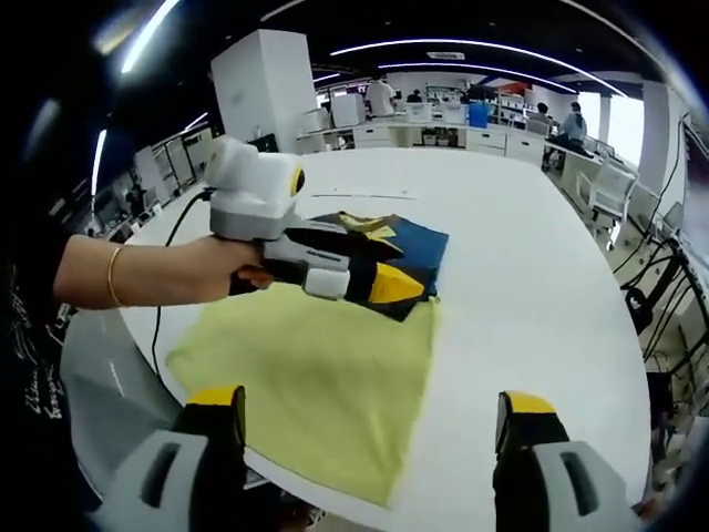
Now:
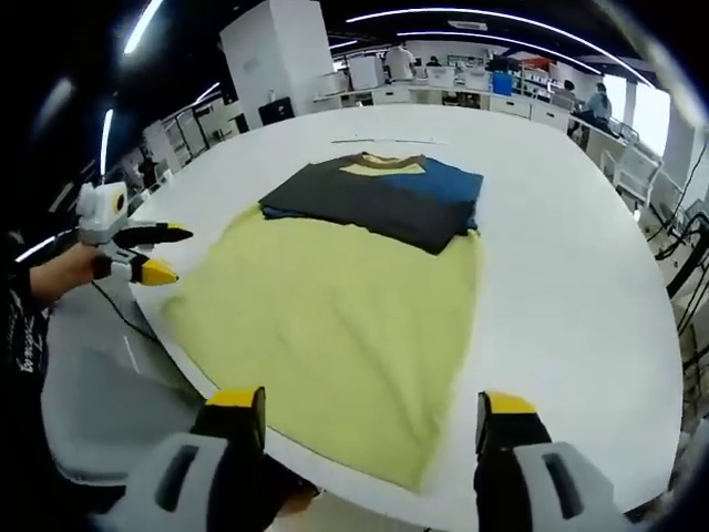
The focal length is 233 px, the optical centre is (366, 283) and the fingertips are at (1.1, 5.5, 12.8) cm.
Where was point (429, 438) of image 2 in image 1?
[393, 465]
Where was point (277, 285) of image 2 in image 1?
[266, 346]
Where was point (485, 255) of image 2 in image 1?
[444, 318]
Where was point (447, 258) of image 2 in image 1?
[409, 324]
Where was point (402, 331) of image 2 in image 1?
[369, 385]
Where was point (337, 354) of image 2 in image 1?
[316, 400]
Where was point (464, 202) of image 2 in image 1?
[427, 269]
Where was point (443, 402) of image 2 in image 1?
[404, 438]
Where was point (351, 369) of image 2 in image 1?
[328, 412]
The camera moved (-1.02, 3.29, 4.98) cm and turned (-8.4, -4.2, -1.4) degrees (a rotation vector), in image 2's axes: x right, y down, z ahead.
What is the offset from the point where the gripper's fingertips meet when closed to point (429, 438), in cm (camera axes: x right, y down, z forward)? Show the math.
In image 1: (393, 465)
Lens distortion: too large to triangulate
Depth by eye ≈ 12.3 cm
Right of the camera ≈ 4.1 cm
Down from the camera ≈ 10.1 cm
Offset = (right, down, depth) - fingertips = (4.1, 10.1, 12.3) - (1.1, 5.5, 12.8) = (3.0, 4.6, -0.5) cm
Would the fingertips close on that exact spot? no
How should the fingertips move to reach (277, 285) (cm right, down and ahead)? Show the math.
In image 1: (266, 346)
Lens distortion: too large to triangulate
Depth by eye ≈ 22.9 cm
Right of the camera ≈ -9.2 cm
Down from the camera ≈ 0.2 cm
Offset = (right, down, depth) - fingertips = (-9.2, 0.2, 22.9) - (1.1, 5.5, 12.8) = (-10.3, -5.3, 10.1) cm
Would the fingertips close on that exact spot? no
